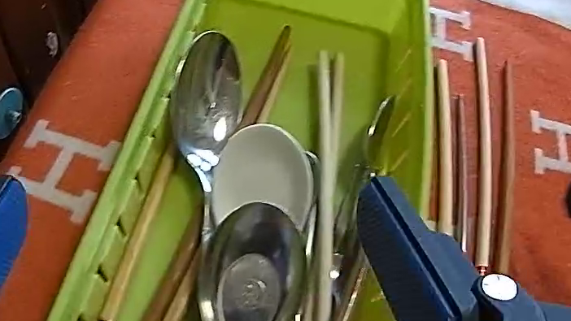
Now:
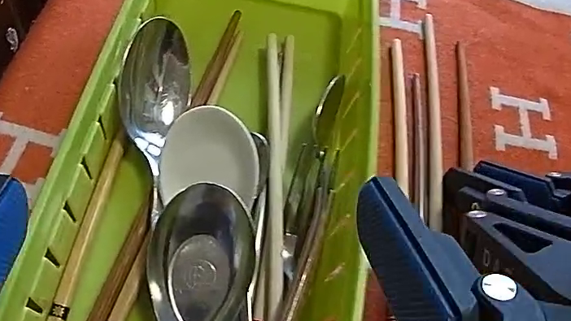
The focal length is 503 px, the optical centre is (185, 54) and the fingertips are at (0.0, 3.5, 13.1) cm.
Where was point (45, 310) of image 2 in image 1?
out of view
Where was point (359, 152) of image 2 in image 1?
[411, 174]
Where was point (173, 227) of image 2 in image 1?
[227, 246]
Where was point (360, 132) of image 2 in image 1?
[412, 154]
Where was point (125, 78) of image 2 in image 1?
[179, 92]
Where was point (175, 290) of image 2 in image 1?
[224, 309]
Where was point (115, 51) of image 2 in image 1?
[169, 65]
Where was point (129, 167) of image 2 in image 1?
[179, 182]
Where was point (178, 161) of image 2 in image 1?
[232, 179]
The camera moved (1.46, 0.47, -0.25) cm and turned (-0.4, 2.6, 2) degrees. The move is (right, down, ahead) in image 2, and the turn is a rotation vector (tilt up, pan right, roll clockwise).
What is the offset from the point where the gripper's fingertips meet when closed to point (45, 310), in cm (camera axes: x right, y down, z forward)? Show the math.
In image 1: out of view, so can't triangulate
Depth by eye ≈ 17.1 cm
Right of the camera ≈ -5.4 cm
Down from the camera ≈ 9.9 cm
From the fingertips = (right, down, depth) − fingertips = (-5.4, 9.9, 17.1) − (0.0, 3.5, 13.1) = (-5.4, 6.4, 4.0) cm
Between the fingers? no
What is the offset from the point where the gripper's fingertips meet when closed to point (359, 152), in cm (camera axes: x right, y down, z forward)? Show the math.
In image 1: (411, 174)
Lens distortion: too large to triangulate
Depth by eye ≈ 18.9 cm
Right of the camera ≈ 6.9 cm
Down from the camera ≈ 3.9 cm
From the fingertips = (right, down, depth) − fingertips = (6.9, 3.9, 18.9) − (0.0, 3.5, 13.1) = (6.9, 0.4, 5.8) cm
Between the fingers? no
